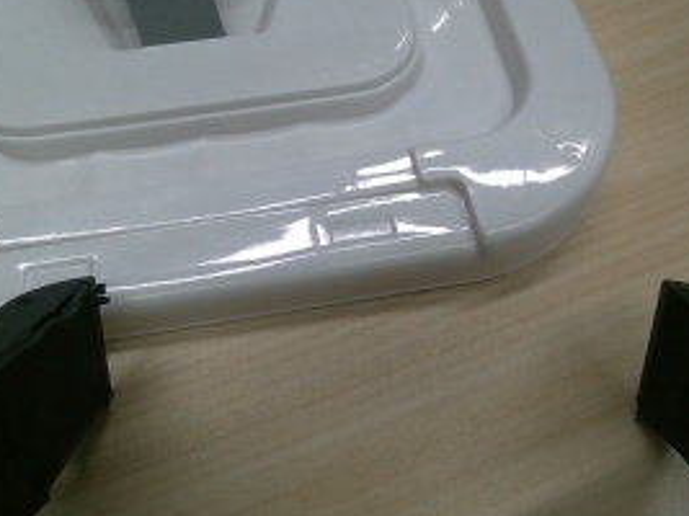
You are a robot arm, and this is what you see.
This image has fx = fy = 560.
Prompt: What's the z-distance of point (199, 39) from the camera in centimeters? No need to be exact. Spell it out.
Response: twelve centimetres

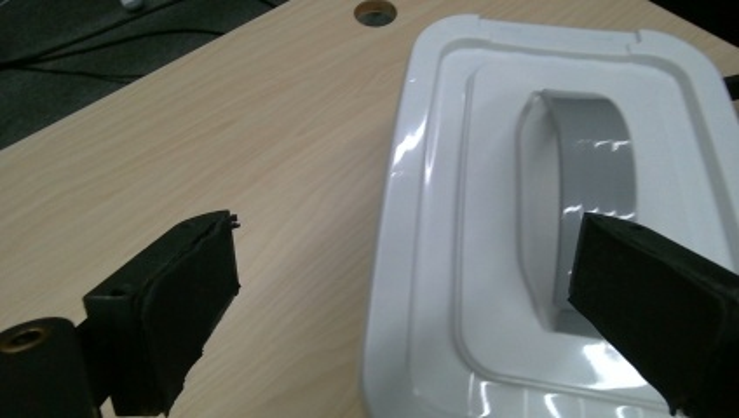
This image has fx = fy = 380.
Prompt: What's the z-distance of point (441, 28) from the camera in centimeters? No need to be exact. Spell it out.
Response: twenty-three centimetres

